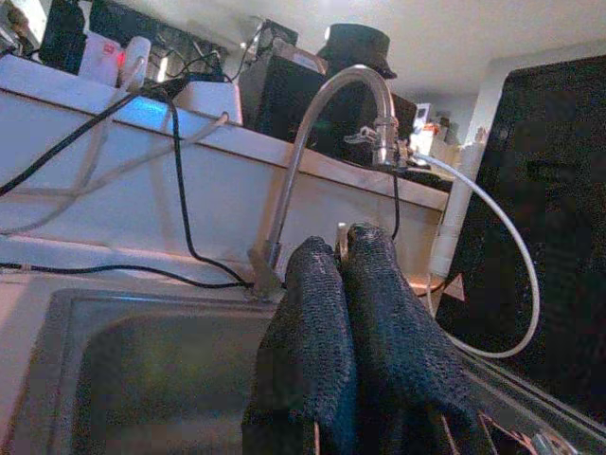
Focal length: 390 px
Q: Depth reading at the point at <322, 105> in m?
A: The point at <322, 105> sits about 0.477m away.
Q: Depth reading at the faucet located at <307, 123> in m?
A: The faucet located at <307, 123> sits about 0.496m away.
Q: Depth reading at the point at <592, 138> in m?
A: The point at <592, 138> sits about 0.475m away.
